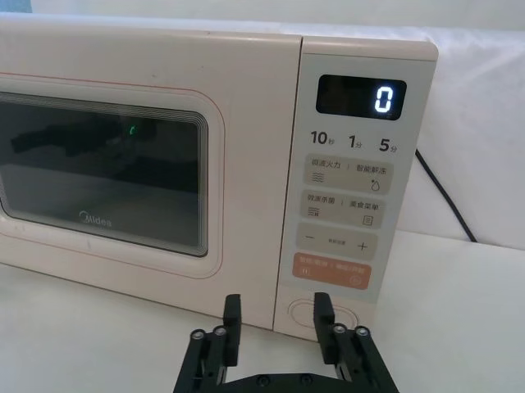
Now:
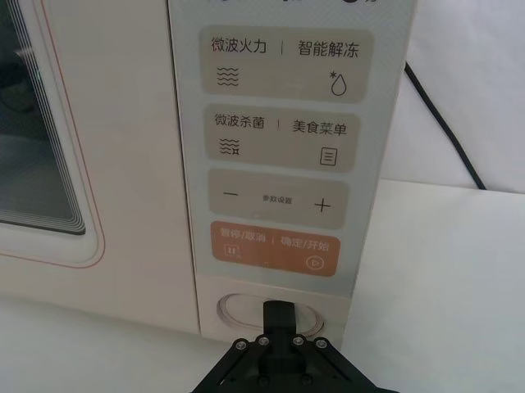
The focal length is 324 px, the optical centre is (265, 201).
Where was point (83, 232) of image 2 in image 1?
[204, 255]
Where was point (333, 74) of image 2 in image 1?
[373, 181]
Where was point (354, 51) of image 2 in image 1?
[384, 171]
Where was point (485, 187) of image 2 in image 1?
[476, 240]
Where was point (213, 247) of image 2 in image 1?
[293, 268]
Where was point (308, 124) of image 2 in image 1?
[358, 203]
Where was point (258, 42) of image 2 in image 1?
[336, 163]
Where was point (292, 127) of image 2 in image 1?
[349, 204]
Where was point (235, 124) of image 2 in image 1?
[319, 200]
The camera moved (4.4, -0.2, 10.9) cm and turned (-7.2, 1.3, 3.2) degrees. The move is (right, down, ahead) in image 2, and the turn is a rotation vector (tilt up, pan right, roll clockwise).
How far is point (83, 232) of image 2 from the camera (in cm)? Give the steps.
In image 1: (204, 255)
Lens distortion: small
With the camera's turn undone = (204, 255) rotated by (7.2, -1.3, -3.2) degrees = (199, 217)
Shift in x = 199 − 83 = 116 px
Pixels from centre = 199 − 265 = -66 px
Depth = (focal length × move right − pixels from centre × move ahead) / shift = (324 × 4.4 − (-66) × 10.9) / 116 = (1425.6 − (-719.4)) / 116 = 2145 / 116 = 18.5 cm
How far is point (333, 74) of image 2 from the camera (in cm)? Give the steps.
In image 1: (373, 181)
Lens distortion: small
With the camera's turn undone = (373, 181) rotated by (7.2, -1.3, -3.2) degrees = (364, 134)
Shift in y = 134 − 74 = 60 px
Pixels from centre = 134 − 201 = -67 px
Depth = (focal length × move down − pixels from centre × move ahead) / shift = (324 × (-0.2) − (-67) × 10.9) / 60 = (-64.8 − (-730.3)) / 60 = 665.5 / 60 = 11.1 cm
